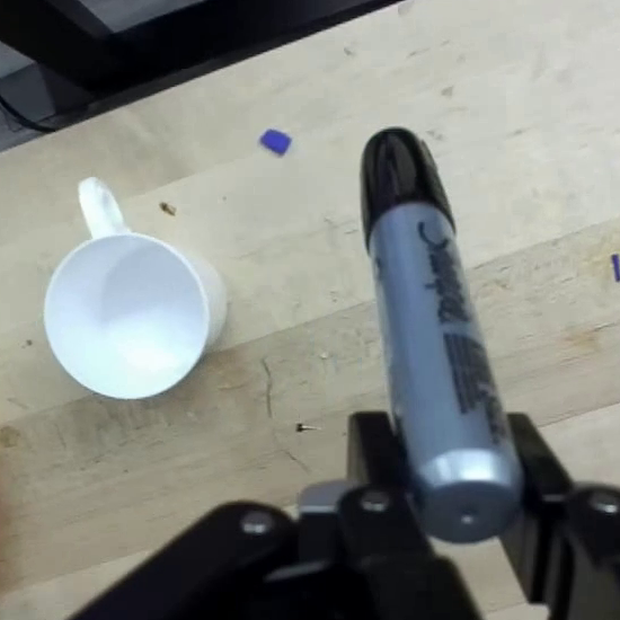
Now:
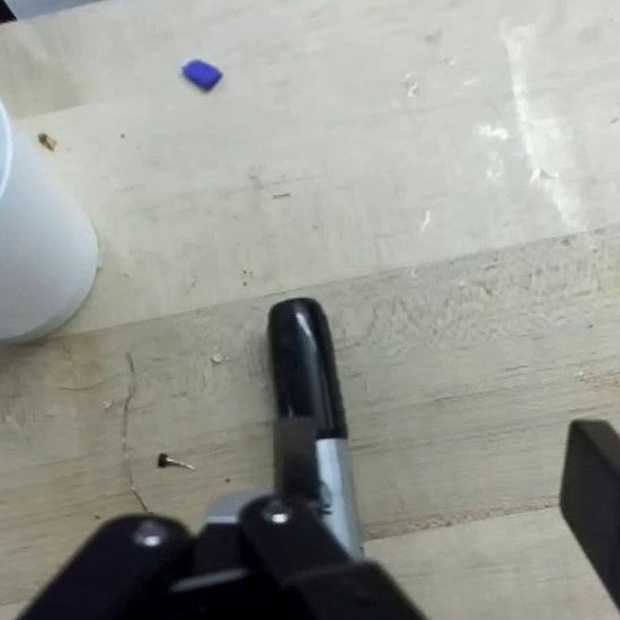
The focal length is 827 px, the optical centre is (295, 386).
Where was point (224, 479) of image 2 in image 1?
[342, 433]
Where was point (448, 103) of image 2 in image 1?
[463, 144]
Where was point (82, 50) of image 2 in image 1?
[177, 128]
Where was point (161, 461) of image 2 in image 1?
[299, 428]
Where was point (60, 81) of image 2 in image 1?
[167, 158]
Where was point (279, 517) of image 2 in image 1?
on the gripper
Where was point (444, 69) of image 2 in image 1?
[458, 116]
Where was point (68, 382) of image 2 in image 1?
[224, 384]
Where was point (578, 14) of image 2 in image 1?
[555, 58]
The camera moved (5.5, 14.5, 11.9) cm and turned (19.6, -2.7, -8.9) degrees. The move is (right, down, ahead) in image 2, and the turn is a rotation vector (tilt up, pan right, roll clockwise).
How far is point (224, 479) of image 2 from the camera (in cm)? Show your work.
Match in image 1: (342, 433)
Lens distortion: small
Without the rotation = (342, 433) rotated by (-19.6, 2.7, 8.9) degrees = (355, 745)
Disparity in y = 745 − 479 = 266 px
Pixels from centre = 745 − 386 = 359 px
Depth = (focal length × move down − pixels from centre × move ahead) / disparity = (827 × 14.5 − 359 × 11.9) / 266 = (11991.5 − 4272.1) / 266 = 7719.4 / 266 = 29.0 cm
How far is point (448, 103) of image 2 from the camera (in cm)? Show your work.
Match in image 1: (463, 144)
Lens distortion: small
Without the rotation = (463, 144) rotated by (-19.6, 2.7, 8.9) degrees = (511, 462)
Disparity in y = 462 − 103 = 359 px
Pixels from centre = 462 − 386 = 76 px
Depth = (focal length × move down − pixels from centre × move ahead) / disparity = (827 × 14.5 − 76 × 11.9) / 359 = (11991.5 − 904.4) / 359 = 11087.1 / 359 = 30.9 cm
